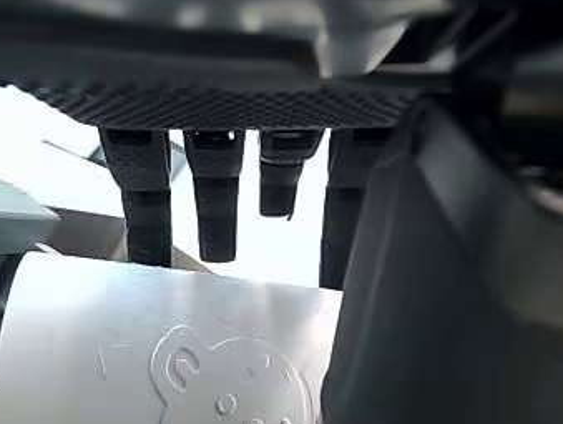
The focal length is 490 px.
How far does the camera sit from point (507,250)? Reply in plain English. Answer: Relative to the camera, point (507,250) sits at a depth of 4.8 centimetres.
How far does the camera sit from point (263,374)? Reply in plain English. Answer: Relative to the camera, point (263,374) sits at a depth of 9.6 centimetres.
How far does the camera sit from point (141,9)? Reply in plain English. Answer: Relative to the camera, point (141,9) sits at a depth of 5.1 centimetres.
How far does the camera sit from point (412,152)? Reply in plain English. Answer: Relative to the camera, point (412,152) sits at a depth of 5.6 centimetres.
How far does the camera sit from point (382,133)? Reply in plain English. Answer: Relative to the camera, point (382,133) sits at a depth of 10.0 centimetres.
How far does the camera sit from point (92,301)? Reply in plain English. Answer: Relative to the camera, point (92,301) sits at a depth of 10.0 centimetres.
